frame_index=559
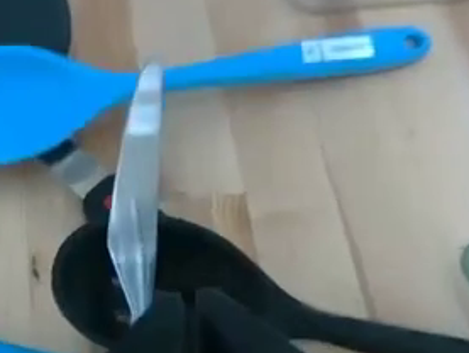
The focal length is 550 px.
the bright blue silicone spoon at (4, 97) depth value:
0.25 meters
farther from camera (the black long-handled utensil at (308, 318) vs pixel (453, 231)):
Pixel (453, 231)
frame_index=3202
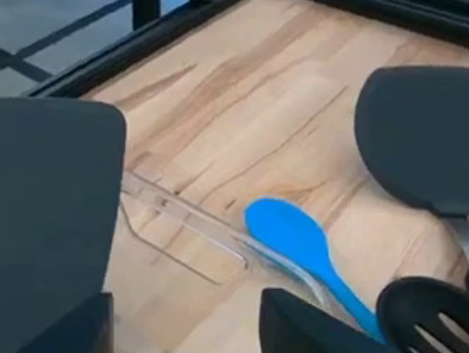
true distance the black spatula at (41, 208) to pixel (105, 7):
2.52 meters
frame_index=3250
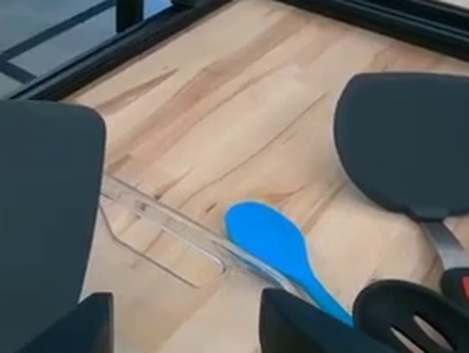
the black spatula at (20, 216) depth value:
0.24 meters
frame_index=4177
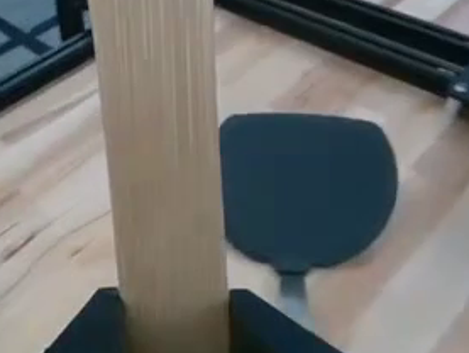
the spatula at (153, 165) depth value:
0.09 meters
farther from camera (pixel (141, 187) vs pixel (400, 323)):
Pixel (400, 323)
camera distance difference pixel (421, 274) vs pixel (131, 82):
0.30 meters
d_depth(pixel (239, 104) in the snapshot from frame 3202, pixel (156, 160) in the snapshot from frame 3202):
0.07 meters
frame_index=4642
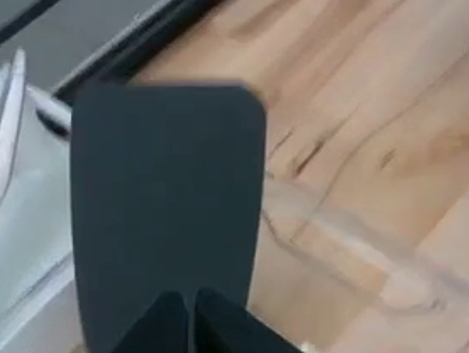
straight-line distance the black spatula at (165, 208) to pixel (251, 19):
0.26 meters
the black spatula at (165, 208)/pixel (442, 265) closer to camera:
The black spatula at (165, 208)
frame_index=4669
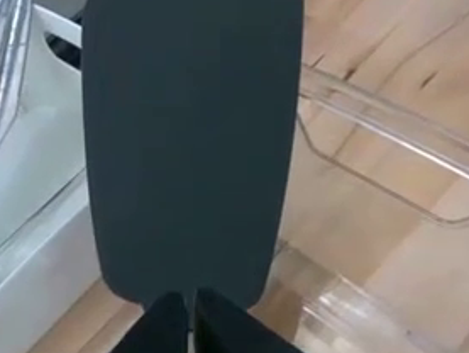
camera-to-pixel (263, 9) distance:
0.18 meters
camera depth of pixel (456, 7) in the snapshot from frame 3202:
0.63 meters
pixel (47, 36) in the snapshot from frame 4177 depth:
2.21 meters
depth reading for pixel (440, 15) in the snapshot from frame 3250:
0.64 meters
